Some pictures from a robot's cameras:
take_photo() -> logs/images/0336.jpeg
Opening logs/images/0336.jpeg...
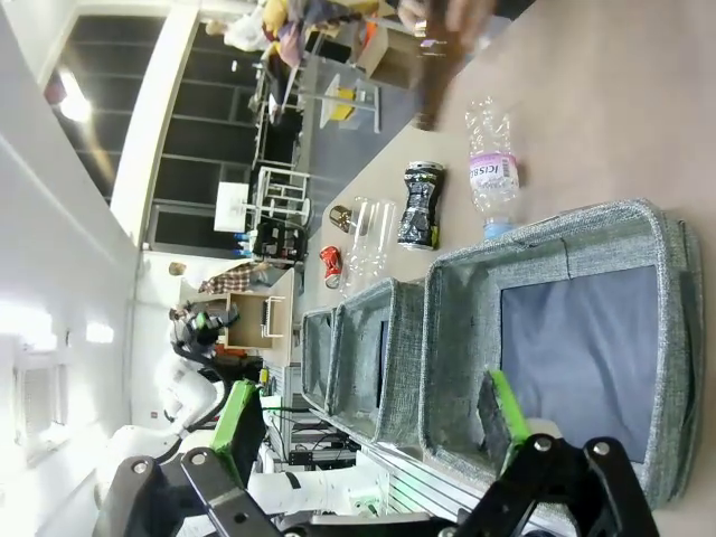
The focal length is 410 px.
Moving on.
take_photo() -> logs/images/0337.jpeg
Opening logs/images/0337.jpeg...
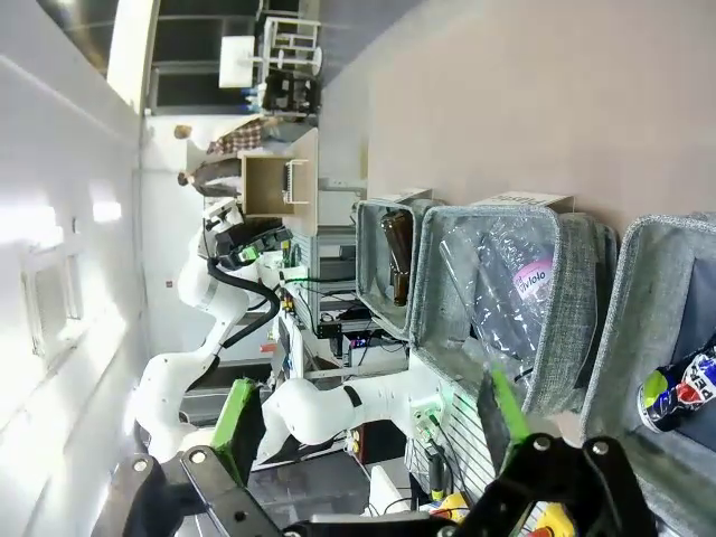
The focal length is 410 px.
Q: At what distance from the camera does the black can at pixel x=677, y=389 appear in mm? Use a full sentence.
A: The z-distance from the camera to the black can at pixel x=677, y=389 is 253 millimeters.
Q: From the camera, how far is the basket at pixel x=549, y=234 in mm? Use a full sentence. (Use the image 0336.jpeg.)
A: The basket at pixel x=549, y=234 sits 296 millimeters from the camera.
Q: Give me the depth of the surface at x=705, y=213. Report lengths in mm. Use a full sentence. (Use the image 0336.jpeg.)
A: The camera sees the surface at x=705, y=213 at a depth of 220 millimeters.
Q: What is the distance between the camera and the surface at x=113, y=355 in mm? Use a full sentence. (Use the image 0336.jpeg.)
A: The estimated depth of the surface at x=113, y=355 from the camera is 4367 millimeters.
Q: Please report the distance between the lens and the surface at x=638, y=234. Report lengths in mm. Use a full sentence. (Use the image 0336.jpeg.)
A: Relative to the camera, the surface at x=638, y=234 sits at a depth of 271 millimeters.
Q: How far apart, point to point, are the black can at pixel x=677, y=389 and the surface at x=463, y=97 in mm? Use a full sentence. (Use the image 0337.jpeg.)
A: The black can at pixel x=677, y=389 and the surface at x=463, y=97 sit about 527 millimeters from each other.
